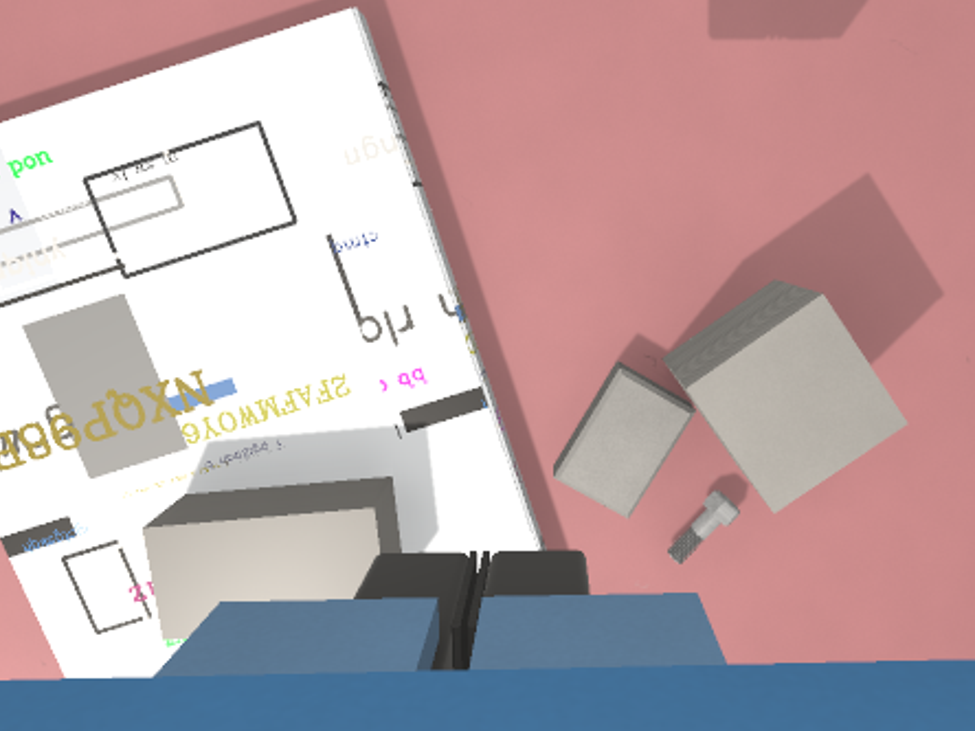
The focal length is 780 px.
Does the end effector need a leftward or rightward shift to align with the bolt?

right

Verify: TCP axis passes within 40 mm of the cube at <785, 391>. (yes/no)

No

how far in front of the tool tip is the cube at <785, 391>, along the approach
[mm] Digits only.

84

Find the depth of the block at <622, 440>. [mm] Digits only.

221

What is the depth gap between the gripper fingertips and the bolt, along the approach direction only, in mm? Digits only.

118

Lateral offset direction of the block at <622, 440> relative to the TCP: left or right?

right

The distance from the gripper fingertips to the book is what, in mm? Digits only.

144

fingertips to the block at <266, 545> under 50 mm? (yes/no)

No

